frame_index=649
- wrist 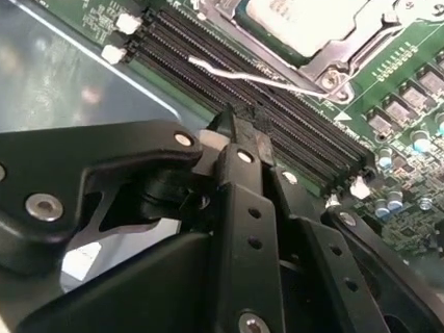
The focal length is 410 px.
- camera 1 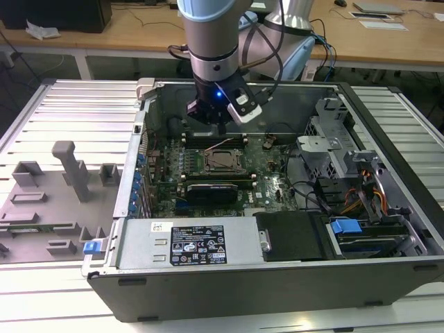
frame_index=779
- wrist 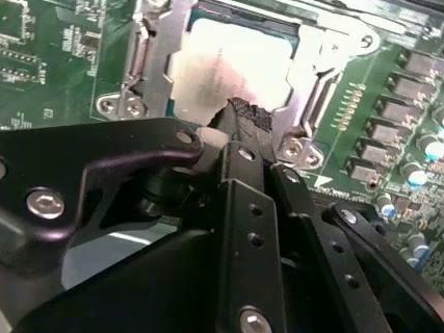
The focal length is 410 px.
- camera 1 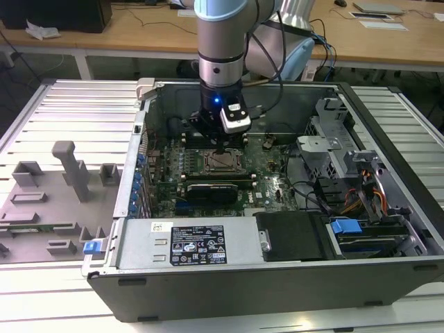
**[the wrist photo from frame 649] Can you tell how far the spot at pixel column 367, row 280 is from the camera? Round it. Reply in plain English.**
The estimated depth of the spot at pixel column 367, row 280 from the camera is 11 centimetres.

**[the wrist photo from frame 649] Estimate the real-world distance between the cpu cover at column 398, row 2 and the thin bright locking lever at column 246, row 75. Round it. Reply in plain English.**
The direct distance between the cpu cover at column 398, row 2 and the thin bright locking lever at column 246, row 75 works out to 8 centimetres.

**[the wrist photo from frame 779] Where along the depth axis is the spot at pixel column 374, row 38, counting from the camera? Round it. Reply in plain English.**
As far as I can tell, the spot at pixel column 374, row 38 is 16 centimetres from the camera.

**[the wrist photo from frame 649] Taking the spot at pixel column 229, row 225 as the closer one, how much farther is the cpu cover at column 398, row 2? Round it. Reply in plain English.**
The depth offset of the cpu cover at column 398, row 2 relative to the spot at pixel column 229, row 225 is 8 centimetres.

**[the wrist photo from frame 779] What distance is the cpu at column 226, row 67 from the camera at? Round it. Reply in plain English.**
Along the camera's viewing axis, the cpu at column 226, row 67 is 16 centimetres out.

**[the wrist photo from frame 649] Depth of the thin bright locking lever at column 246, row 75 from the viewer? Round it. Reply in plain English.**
Looking through the camera, the thin bright locking lever at column 246, row 75 is about 21 centimetres away.

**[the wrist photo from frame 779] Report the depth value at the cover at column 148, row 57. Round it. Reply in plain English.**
The camera sees the cover at column 148, row 57 at a depth of 16 centimetres.

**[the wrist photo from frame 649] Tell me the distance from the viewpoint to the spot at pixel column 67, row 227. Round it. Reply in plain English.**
The camera sees the spot at pixel column 67, row 227 at a depth of 7 centimetres.

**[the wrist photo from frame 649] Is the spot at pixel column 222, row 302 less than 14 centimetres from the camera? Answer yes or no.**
yes

